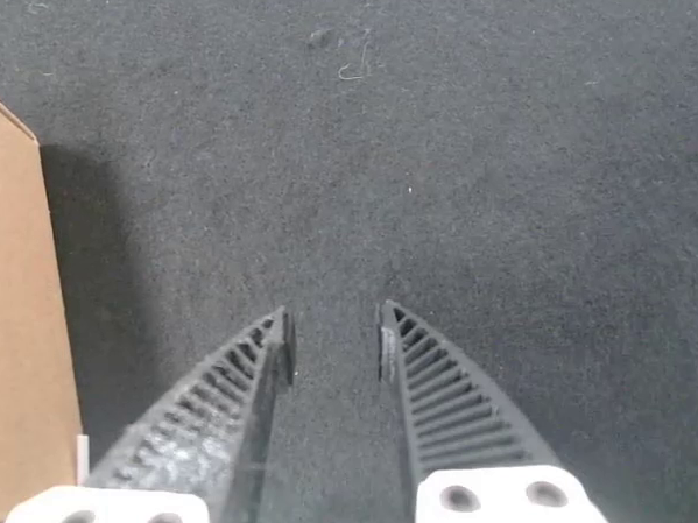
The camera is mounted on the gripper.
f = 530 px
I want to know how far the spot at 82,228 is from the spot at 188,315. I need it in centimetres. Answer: Straight line: 6.2 cm.
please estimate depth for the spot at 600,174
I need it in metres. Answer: 0.211 m from the camera.
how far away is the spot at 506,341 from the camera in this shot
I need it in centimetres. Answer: That's 19.7 cm.
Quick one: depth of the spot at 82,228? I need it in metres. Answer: I'd say 0.221 m.
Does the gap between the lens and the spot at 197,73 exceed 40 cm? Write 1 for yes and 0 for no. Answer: 0
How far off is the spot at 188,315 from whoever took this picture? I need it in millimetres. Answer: I'd say 204 mm.
